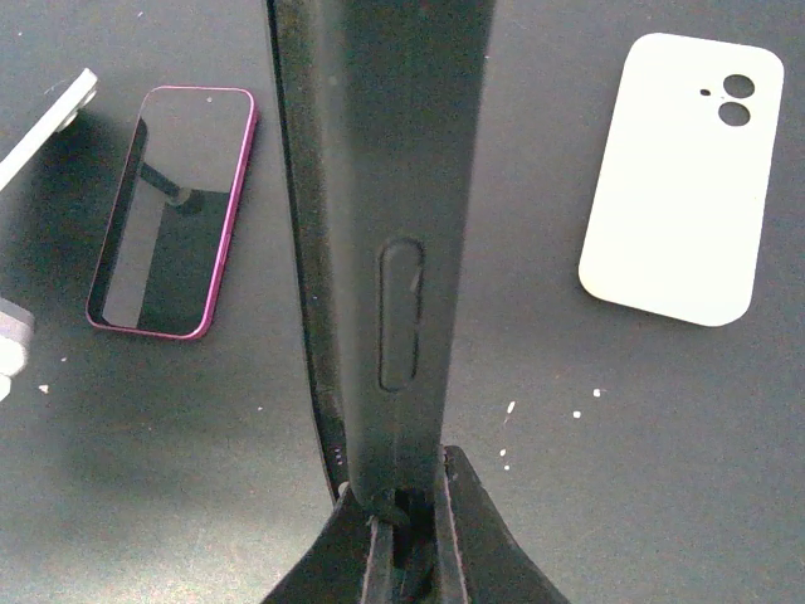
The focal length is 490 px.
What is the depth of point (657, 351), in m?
0.23
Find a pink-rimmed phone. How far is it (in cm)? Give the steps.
Pixel: (169, 232)
Opposite edges: (144, 334), (201, 87)
Size in the image = √((201 - 144)² + (334 - 87)²) = 253 px
Real size ≈ 14.8 cm
Distance from the camera = focal length × real size / size in the image = 490 × 14.8 / 253 = 28.7 cm
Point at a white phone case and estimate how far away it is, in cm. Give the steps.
Pixel: (672, 242)
Opposite edges: (603, 161), (765, 193)
Size in the image = √((765 - 603)² + (193 - 161)²) = 165 px
Real size ≈ 7.8 cm
Distance from the camera = focal length × real size / size in the image = 490 × 7.8 / 165 = 23.2 cm
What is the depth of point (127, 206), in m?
0.28
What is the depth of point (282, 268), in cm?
26.3
